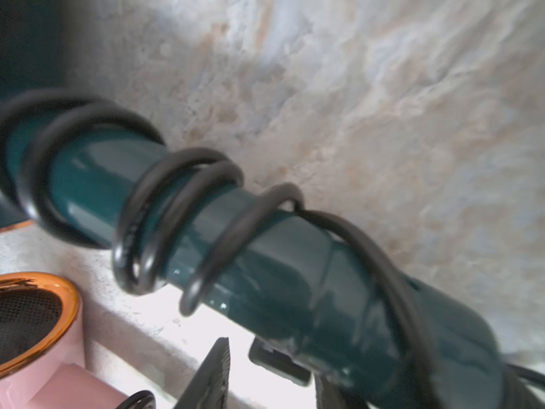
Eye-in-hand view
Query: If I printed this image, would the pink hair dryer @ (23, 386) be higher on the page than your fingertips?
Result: No.
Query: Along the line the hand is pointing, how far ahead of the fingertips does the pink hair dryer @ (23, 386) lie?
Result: In the pointing direction, the distance still to close between the jaws and the pink hair dryer @ (23, 386) is 1.1 centimetres.
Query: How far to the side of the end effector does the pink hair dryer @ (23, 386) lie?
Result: The lateral offset of the pink hair dryer @ (23, 386) from the gripper fingertips is 13.9 centimetres to the left.
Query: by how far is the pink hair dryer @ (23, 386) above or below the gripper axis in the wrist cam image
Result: In the gripper frame, the vertical correction needed to align with the pink hair dryer @ (23, 386) is 4.9 centimetres down.
